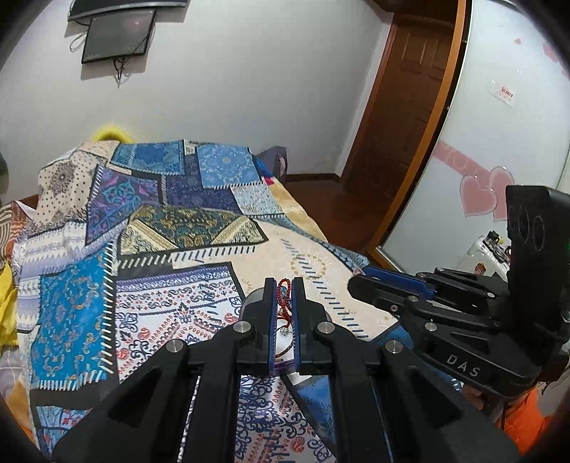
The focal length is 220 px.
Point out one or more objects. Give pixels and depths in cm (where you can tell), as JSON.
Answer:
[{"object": "red cord bracelet", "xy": [284, 303]}, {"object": "patchwork cover", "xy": [178, 228], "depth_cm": 31.5}]

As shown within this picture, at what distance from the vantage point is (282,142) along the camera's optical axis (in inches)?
65.73

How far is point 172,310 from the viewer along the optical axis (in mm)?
225

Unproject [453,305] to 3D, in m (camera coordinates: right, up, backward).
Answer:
(0.127, -0.057, -0.122)

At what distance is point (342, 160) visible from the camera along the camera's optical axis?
2.15 metres

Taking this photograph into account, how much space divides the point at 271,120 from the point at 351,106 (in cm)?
86.4

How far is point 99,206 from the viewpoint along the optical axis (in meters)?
0.34

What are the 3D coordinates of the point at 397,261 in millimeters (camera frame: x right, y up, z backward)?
(685, -192, -1208)

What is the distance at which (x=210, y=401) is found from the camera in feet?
0.14

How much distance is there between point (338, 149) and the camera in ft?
6.82

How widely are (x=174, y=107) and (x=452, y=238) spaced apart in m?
1.72

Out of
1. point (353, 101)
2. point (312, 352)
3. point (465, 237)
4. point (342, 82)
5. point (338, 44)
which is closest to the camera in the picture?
point (312, 352)

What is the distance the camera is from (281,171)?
147.7cm

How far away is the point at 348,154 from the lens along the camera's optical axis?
6.803ft

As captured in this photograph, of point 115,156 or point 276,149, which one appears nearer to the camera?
point 115,156

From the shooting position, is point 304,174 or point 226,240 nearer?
point 226,240

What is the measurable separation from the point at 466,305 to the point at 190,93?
146.0cm

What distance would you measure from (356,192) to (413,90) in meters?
1.14
